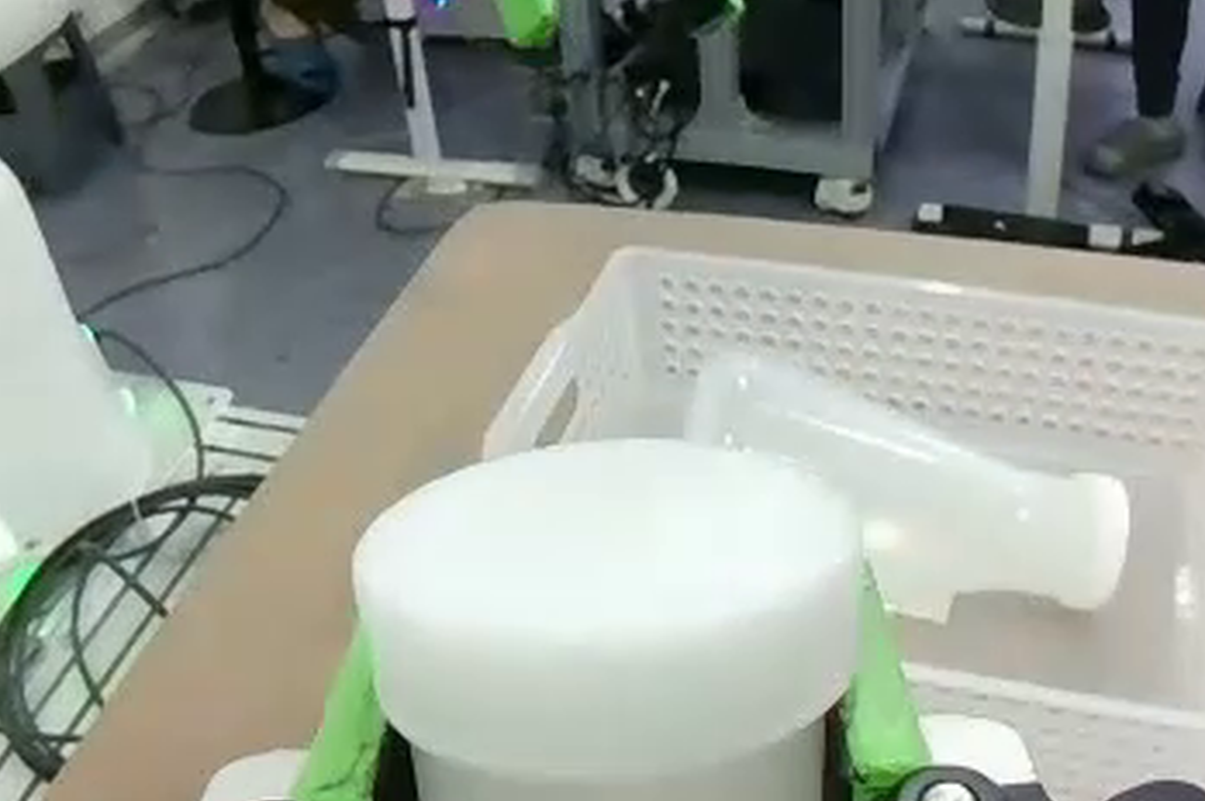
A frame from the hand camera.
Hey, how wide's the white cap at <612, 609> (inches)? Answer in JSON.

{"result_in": 1.8}

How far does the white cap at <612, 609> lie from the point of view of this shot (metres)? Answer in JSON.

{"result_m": 0.107}

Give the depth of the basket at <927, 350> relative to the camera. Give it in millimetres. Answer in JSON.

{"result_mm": 540}

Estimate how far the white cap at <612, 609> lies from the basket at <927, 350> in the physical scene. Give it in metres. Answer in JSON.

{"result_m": 0.457}

